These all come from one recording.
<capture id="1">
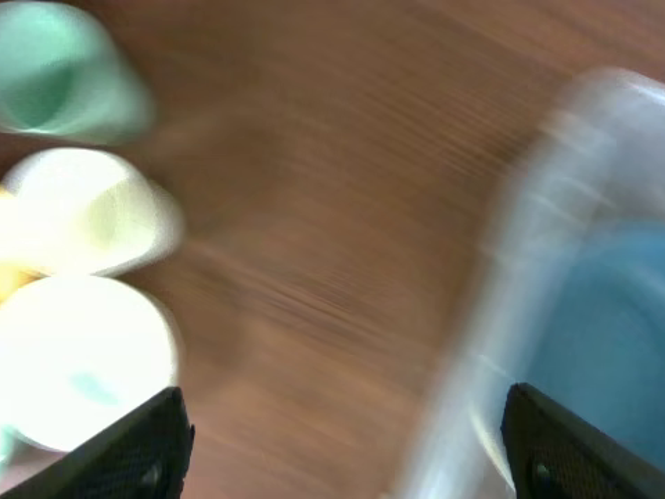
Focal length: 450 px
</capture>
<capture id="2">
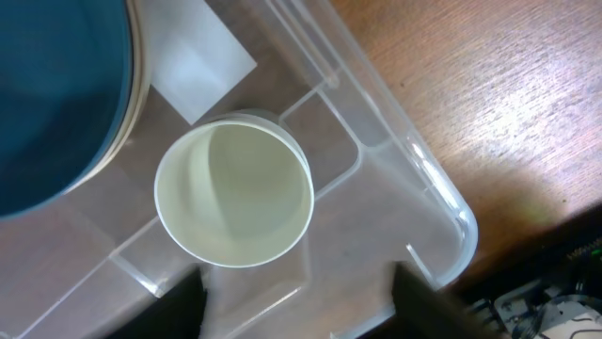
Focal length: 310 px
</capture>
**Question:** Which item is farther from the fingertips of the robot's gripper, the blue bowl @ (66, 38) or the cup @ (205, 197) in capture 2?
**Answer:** blue bowl

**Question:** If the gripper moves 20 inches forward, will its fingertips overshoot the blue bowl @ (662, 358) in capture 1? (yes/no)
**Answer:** yes

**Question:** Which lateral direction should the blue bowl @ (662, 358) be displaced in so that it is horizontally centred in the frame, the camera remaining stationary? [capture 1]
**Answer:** left

